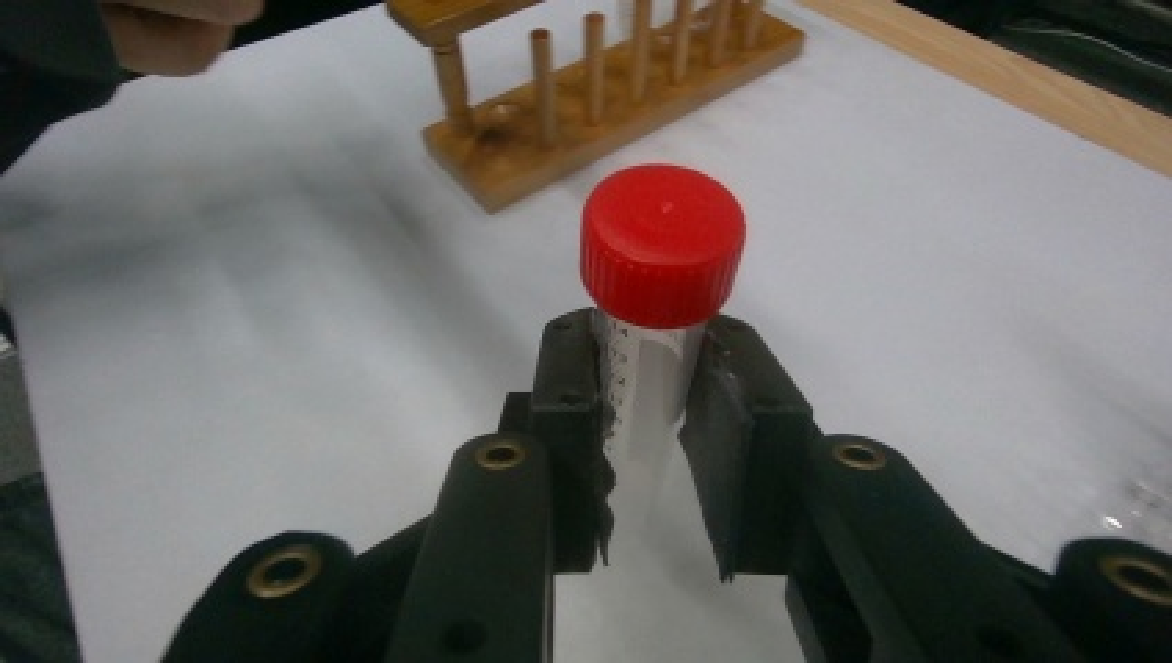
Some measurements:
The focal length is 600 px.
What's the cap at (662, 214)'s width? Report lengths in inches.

Best guess: 0.7 in.

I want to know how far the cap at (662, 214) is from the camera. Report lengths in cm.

Roughly 6.5 cm from the viewpoint.

